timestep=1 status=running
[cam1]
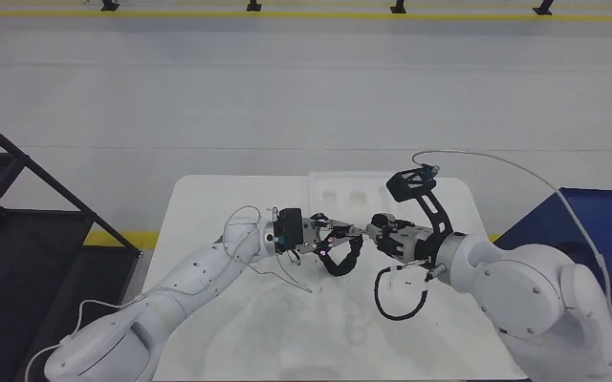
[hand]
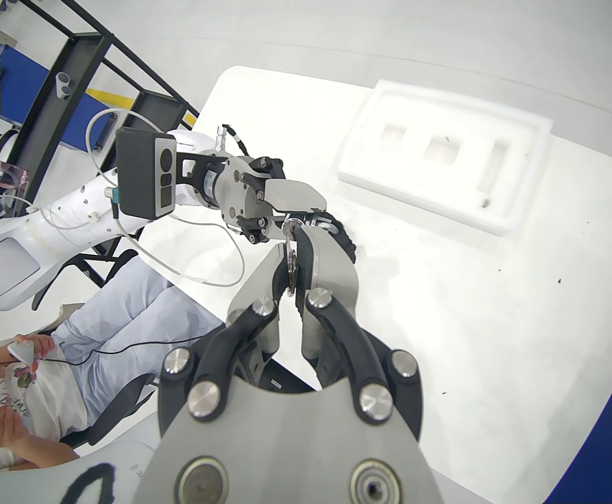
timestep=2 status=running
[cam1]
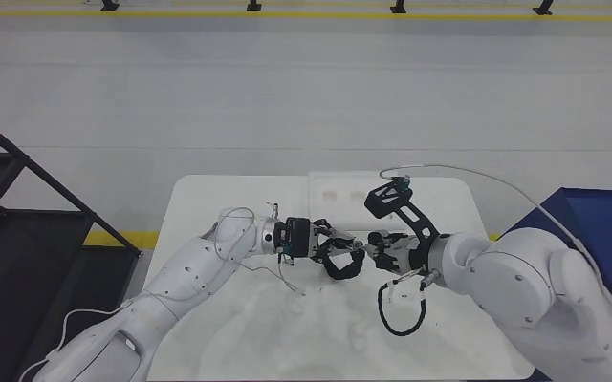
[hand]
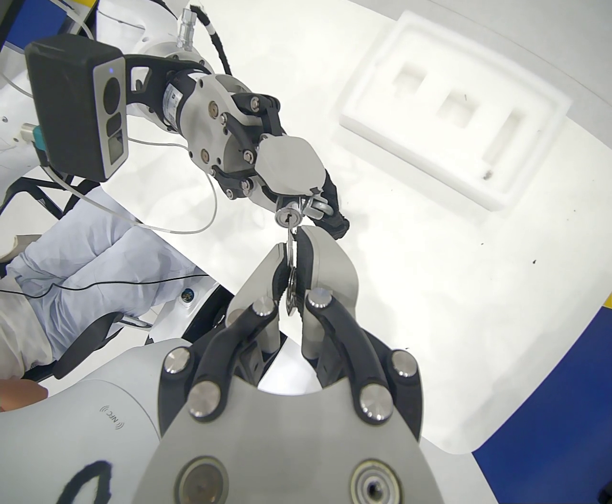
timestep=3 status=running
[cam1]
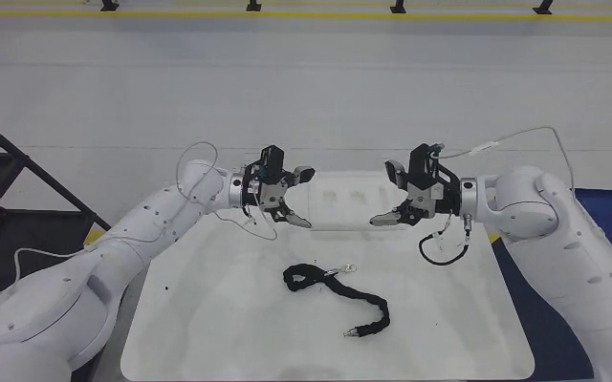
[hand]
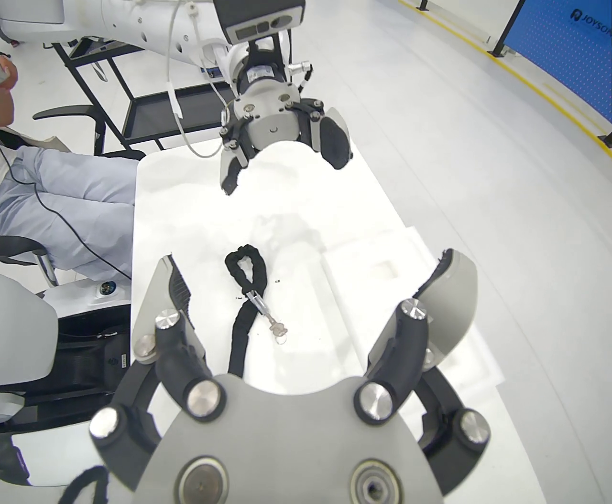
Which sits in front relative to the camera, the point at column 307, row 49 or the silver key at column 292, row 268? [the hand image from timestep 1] the silver key at column 292, row 268
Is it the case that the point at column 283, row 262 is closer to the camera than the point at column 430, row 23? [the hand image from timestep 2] yes
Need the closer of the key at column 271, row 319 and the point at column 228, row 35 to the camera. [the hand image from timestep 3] the point at column 228, row 35
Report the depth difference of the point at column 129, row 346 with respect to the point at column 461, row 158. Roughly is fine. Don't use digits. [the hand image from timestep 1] two hundred seventy-two millimetres
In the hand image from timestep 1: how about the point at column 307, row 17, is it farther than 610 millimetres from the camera yes
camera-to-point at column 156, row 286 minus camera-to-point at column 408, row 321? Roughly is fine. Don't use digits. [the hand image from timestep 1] three hundred ten millimetres
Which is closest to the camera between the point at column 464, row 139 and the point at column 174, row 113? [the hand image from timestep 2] the point at column 174, row 113
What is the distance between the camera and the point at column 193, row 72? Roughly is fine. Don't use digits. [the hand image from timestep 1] one thousand five hundred forty-five millimetres
